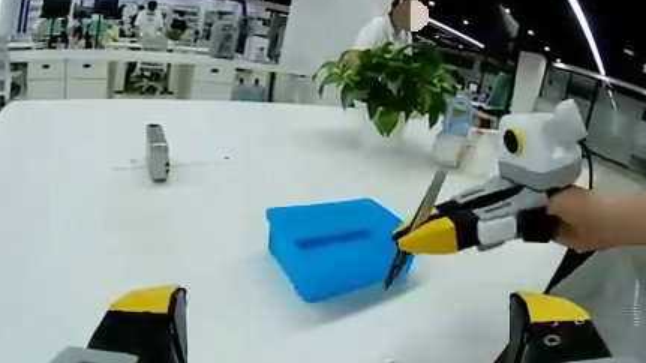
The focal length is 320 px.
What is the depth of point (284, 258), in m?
0.32
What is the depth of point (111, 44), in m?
4.04
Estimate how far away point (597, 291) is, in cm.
25.1
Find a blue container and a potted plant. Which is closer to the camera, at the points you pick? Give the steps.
Blue container: pixel (336, 246), depth: about 40.4 cm
Potted plant: pixel (399, 81), depth: about 76.8 cm
Compare the depths: 40.4 < 76.8
Closer to the camera: blue container
